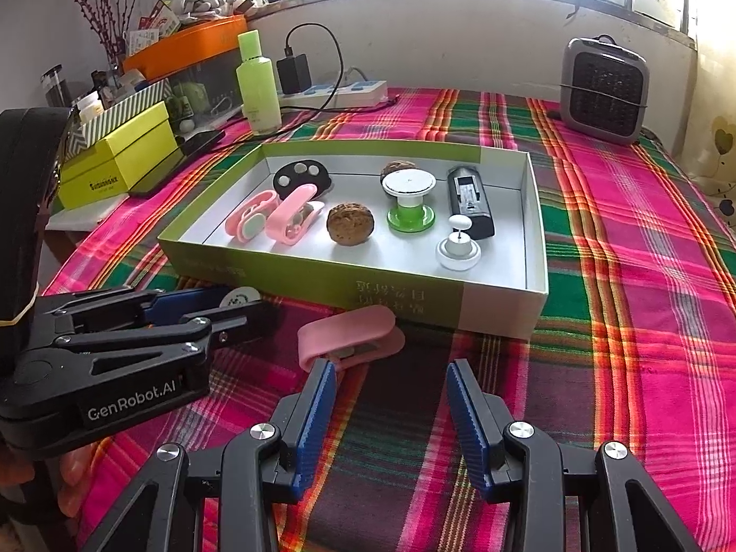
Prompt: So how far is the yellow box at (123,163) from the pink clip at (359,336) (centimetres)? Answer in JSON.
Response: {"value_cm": 47.4}

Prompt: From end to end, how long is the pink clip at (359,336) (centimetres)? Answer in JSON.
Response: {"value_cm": 4.5}

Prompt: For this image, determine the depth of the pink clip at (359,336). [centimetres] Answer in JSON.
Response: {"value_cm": 13.9}

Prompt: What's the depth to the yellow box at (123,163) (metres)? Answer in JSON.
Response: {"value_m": 0.340}

